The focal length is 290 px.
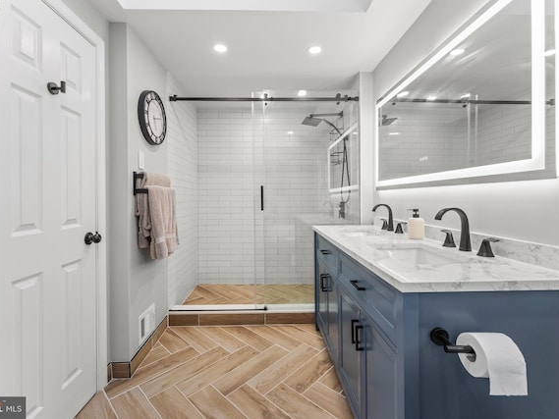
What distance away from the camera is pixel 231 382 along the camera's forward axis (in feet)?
6.16

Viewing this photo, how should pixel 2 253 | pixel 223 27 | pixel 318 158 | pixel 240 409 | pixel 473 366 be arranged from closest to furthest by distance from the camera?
pixel 473 366, pixel 2 253, pixel 240 409, pixel 223 27, pixel 318 158

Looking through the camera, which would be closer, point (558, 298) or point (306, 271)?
point (558, 298)

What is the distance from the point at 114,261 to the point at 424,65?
2.35 metres

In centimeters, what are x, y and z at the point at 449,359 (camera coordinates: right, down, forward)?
(50, 45, 88)

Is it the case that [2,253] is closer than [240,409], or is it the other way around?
[2,253]

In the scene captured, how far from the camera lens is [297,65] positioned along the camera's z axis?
2546 mm

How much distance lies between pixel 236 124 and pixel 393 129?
2144mm

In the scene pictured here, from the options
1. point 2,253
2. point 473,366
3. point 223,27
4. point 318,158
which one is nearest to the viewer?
point 473,366

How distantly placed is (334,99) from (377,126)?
48 centimetres

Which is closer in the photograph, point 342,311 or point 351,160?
point 342,311

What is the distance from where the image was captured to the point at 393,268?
1025 mm

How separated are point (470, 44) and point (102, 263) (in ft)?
7.73

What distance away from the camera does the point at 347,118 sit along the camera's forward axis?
2.83 m

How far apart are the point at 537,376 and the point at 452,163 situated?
3.45 feet

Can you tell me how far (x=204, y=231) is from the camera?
3819 mm

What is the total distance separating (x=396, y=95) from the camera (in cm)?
225

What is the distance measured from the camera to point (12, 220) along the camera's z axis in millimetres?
1169

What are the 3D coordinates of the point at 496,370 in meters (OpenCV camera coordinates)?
(0.53, 0.39, 0.73)

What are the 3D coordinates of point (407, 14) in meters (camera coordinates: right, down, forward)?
(0.82, -1.26, 1.90)

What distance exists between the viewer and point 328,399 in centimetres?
171

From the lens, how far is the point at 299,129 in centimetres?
274

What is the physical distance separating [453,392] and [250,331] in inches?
77.7
